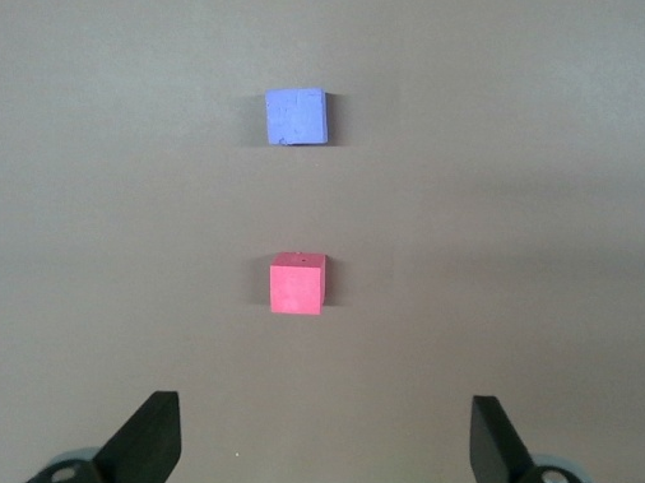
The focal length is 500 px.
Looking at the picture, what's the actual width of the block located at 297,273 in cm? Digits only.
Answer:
6.4
